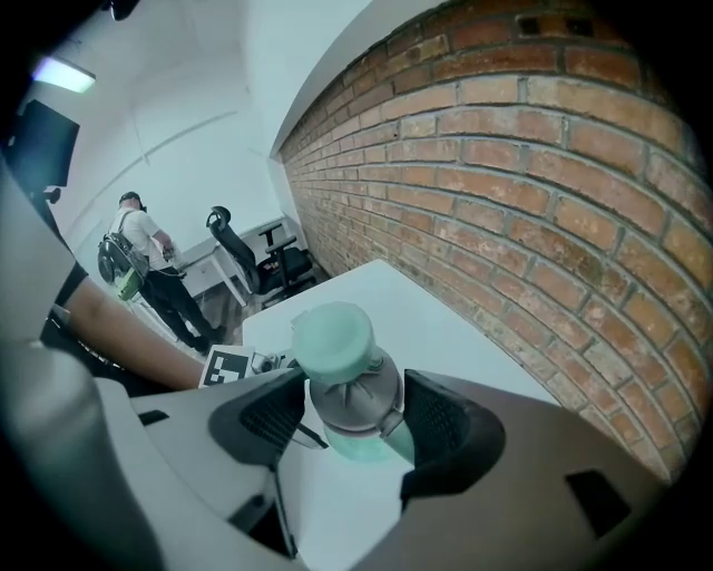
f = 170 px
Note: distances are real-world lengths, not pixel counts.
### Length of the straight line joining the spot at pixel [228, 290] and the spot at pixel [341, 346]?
277.7 cm

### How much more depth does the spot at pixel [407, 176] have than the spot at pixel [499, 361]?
8.2 cm

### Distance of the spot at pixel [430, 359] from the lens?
36.3 cm

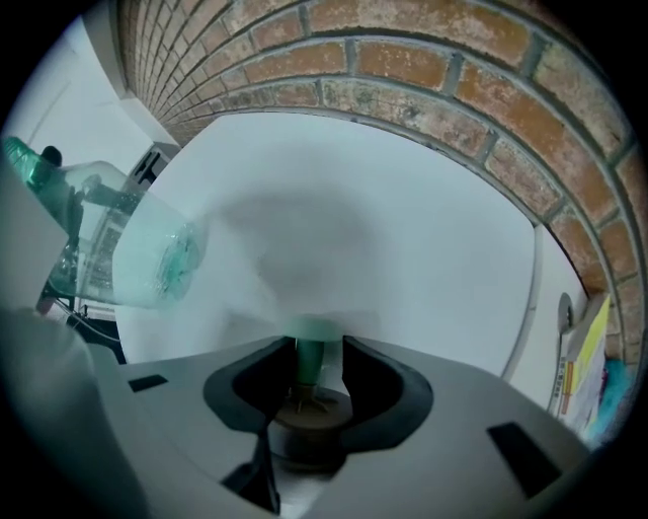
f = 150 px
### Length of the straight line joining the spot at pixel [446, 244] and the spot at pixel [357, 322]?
10.8 cm

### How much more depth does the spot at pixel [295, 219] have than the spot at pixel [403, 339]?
4.7 cm

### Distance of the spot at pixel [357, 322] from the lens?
11.5 cm

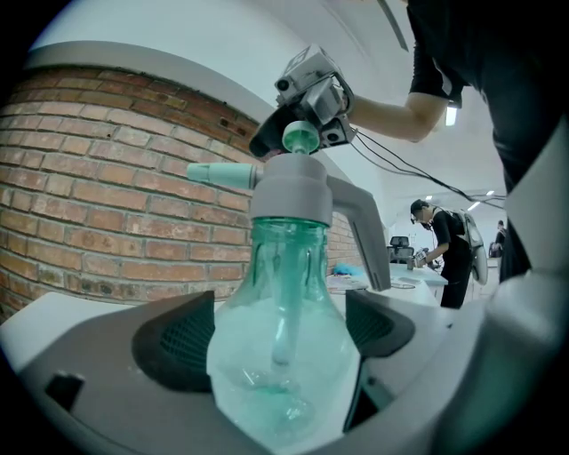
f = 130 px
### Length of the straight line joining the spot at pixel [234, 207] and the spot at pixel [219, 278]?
24.1 cm

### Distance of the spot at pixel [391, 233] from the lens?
263.7 cm

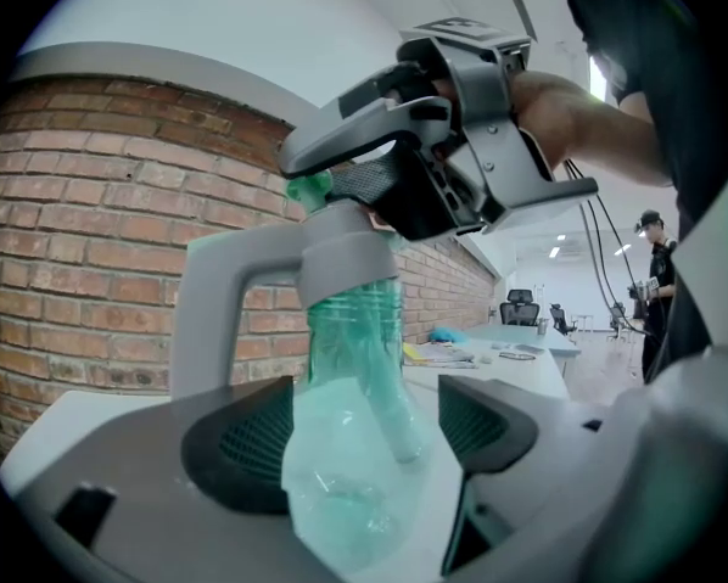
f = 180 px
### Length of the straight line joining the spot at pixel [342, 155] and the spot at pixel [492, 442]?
16.4 cm

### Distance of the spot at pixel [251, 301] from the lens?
38.8 cm

